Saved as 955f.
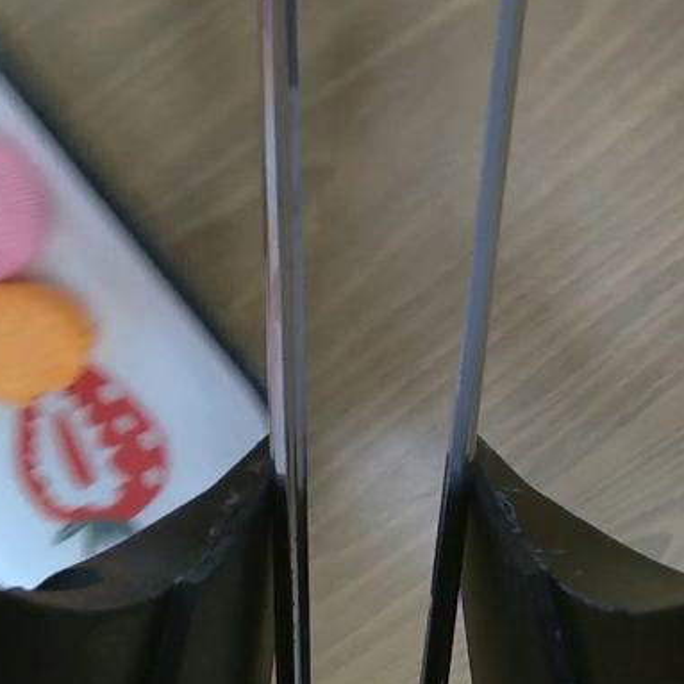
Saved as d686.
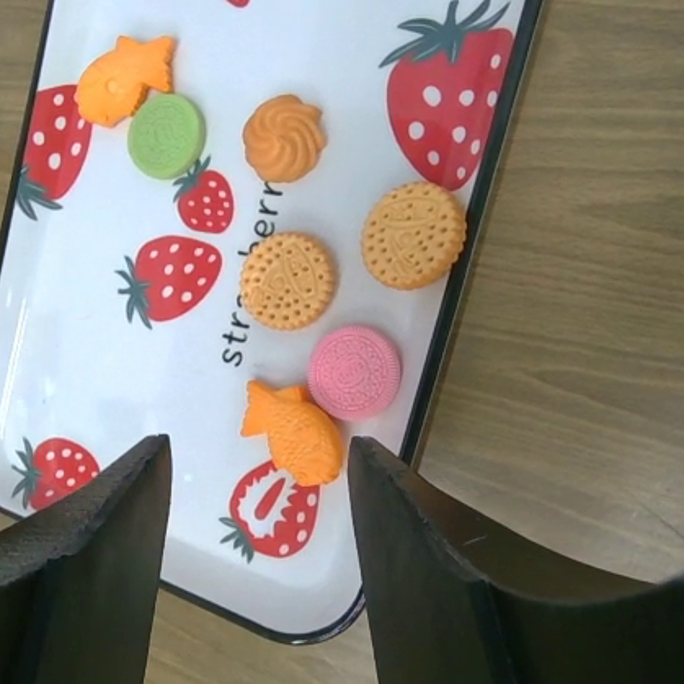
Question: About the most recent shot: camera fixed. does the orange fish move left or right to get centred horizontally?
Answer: right

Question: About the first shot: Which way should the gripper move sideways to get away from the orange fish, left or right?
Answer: right

